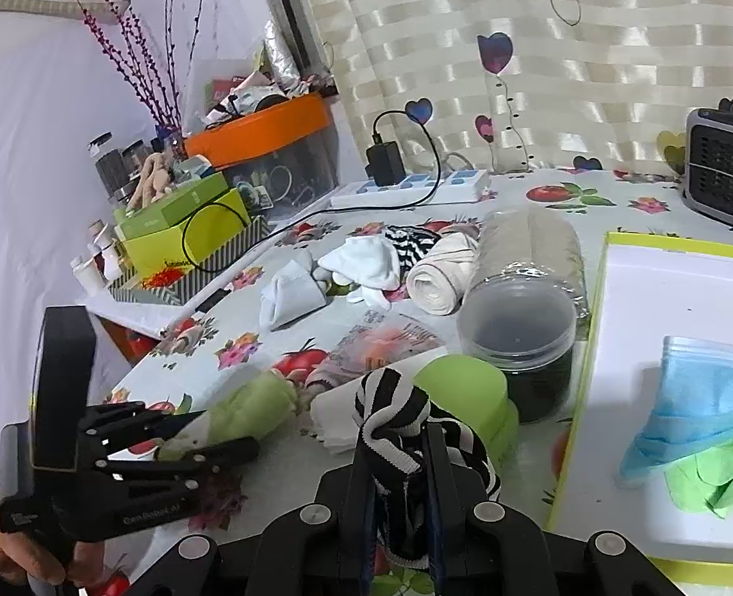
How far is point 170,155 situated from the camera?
0.872 m

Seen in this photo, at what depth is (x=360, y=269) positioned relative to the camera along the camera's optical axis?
37.4 cm

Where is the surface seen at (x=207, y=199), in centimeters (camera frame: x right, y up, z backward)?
(-28.0, 17.7, -64.0)

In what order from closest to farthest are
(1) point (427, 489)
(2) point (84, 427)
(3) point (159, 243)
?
(1) point (427, 489) → (2) point (84, 427) → (3) point (159, 243)

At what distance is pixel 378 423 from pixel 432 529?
0.121 ft

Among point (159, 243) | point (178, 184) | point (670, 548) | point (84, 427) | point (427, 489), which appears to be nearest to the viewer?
point (427, 489)

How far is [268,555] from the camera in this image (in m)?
0.062

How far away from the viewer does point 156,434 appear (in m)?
0.239

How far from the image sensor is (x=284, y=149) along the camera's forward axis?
711 millimetres

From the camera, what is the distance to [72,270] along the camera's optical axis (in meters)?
0.921

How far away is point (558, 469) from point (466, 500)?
13.9 cm

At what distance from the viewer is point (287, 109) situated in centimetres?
63.4

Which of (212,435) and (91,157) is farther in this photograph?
(91,157)

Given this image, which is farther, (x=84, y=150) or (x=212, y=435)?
(x=84, y=150)

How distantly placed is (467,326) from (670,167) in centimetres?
50.8

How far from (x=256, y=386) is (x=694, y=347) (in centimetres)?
24.9

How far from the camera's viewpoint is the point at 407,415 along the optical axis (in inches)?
4.39

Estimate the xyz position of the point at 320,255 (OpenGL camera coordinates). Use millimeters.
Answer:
(-61, 57, -522)

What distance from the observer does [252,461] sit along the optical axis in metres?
0.257

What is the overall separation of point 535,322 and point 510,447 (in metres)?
0.070

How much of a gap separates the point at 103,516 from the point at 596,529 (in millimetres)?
242

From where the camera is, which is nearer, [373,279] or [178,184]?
[373,279]

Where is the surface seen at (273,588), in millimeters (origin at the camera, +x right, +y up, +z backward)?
(-17, -50, -53)
